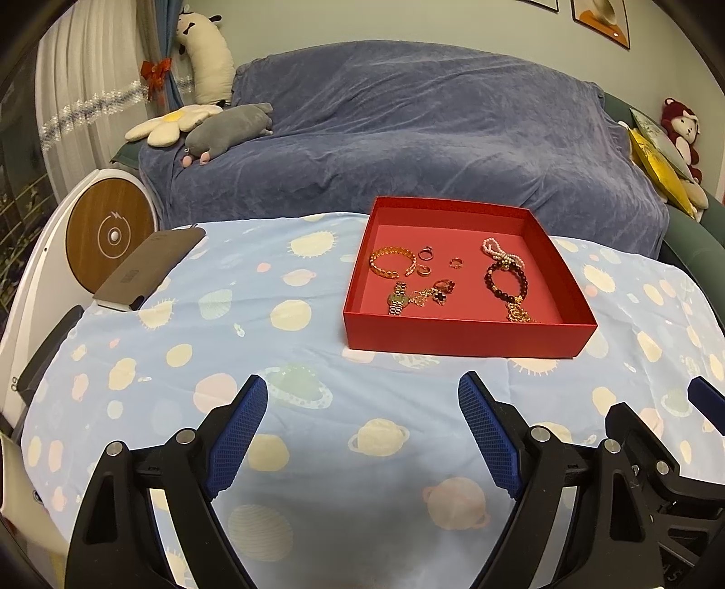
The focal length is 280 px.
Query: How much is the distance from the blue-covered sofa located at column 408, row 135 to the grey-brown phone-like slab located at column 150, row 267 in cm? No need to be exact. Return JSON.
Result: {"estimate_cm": 92}
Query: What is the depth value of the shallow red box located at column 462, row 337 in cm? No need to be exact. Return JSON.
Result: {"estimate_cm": 23}
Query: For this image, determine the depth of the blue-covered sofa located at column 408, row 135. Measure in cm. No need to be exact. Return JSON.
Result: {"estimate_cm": 89}
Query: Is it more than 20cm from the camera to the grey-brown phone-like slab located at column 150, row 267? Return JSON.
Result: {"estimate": true}
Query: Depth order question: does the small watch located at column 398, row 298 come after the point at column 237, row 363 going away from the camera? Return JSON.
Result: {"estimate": true}
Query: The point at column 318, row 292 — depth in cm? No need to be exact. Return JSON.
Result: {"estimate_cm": 32}
